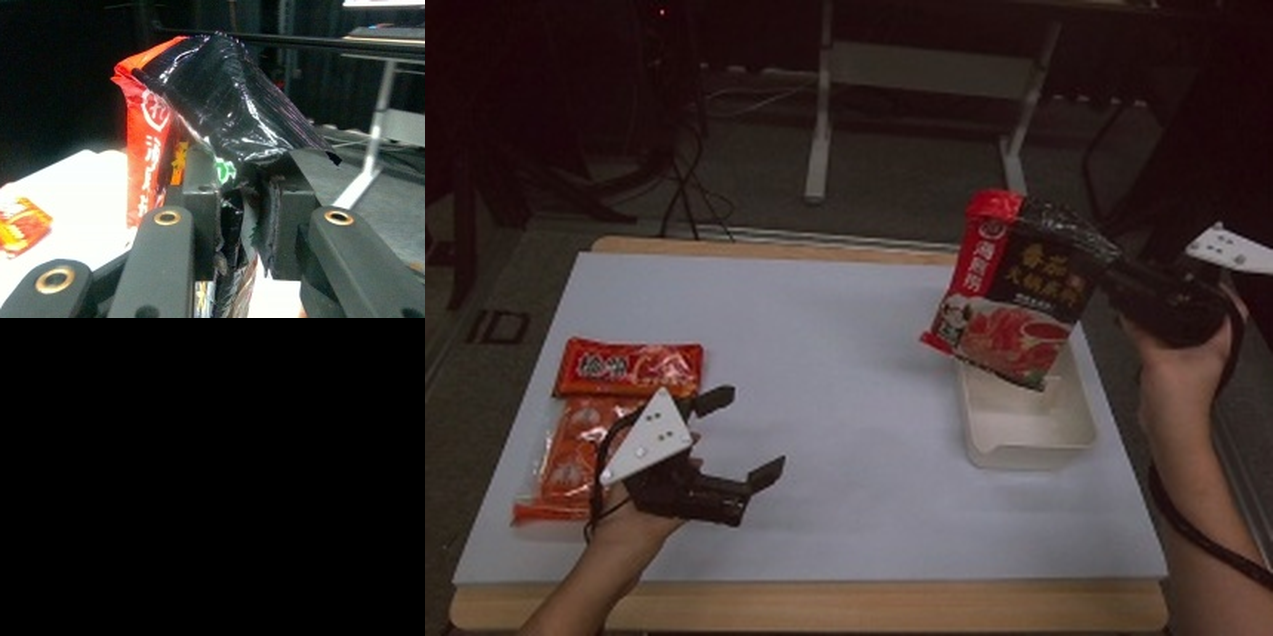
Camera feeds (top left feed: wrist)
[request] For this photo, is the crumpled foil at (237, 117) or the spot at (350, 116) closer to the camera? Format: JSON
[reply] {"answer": "crumpled foil at (237, 117)"}
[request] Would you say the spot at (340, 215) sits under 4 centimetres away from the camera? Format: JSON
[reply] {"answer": false}
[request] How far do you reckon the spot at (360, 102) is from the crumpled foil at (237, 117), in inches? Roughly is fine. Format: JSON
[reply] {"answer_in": 87}
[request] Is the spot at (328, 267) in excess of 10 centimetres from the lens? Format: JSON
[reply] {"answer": false}
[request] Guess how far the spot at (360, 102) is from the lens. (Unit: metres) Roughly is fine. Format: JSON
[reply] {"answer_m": 2.07}
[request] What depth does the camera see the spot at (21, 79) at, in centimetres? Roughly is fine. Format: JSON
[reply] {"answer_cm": 119}
